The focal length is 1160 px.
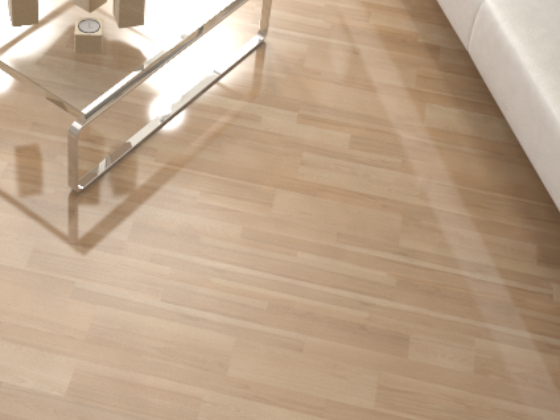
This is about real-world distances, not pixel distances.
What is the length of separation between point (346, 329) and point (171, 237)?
0.46 m

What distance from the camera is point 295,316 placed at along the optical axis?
2.65 meters

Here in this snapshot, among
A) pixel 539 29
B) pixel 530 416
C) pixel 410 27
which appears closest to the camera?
pixel 530 416

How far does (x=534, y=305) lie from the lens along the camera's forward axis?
2745 mm

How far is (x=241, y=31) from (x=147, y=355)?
1.11m

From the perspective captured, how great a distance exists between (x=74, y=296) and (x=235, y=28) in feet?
3.36

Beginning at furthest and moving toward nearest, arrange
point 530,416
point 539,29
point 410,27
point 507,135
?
point 410,27 → point 507,135 → point 539,29 → point 530,416

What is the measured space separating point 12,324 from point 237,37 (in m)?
1.11

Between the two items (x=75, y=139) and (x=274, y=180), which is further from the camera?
(x=274, y=180)

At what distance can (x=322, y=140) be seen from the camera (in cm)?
302

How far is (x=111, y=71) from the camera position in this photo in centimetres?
273

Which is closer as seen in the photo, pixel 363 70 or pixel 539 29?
pixel 539 29

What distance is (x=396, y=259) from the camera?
2.79 m

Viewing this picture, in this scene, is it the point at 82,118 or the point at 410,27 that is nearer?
the point at 82,118

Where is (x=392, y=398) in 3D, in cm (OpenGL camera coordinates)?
(23, -38, -254)

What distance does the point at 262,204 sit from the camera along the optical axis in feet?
9.36

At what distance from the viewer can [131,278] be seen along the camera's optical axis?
2.66m

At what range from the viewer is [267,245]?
277 centimetres

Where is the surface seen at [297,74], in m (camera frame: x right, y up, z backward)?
(0.05, 0.37, -3.18)

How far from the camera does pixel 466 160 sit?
9.94 ft

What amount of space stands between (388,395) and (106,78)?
3.11ft

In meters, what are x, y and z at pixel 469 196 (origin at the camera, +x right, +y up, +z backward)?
(0.47, 0.04, -2.95)

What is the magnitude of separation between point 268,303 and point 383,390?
0.31 metres
